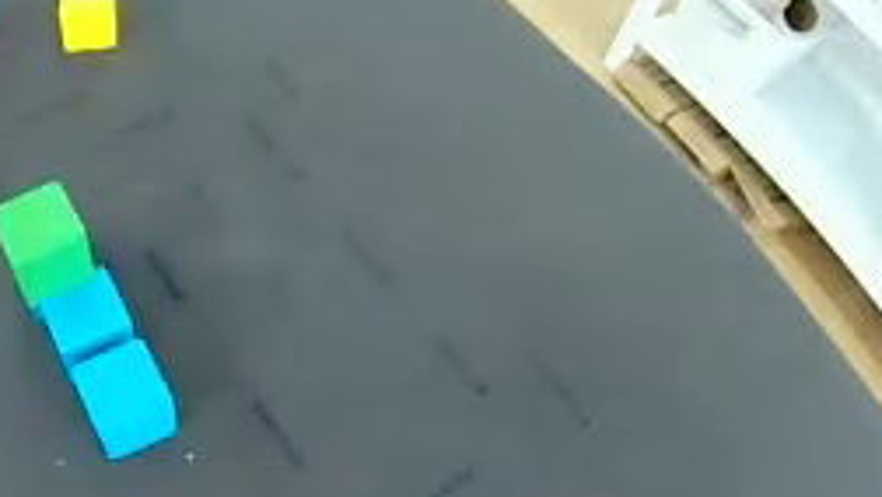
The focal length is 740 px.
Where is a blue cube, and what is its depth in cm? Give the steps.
Position in the image: (120, 383)
Edge pixels: (105, 351), (149, 446)
Size in the image = √((149 − 105)² + (446 − 351)²) = 105 px
True size ≈ 3.9 cm
Distance from the camera = focal length × true size ÷ size in the image = 740 × 3.9 ÷ 105 = 27.5 cm
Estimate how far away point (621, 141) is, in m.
0.403
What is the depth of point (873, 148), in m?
1.358
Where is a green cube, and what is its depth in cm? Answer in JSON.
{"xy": [36, 225], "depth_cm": 24.9}
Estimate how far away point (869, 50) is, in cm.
135.9
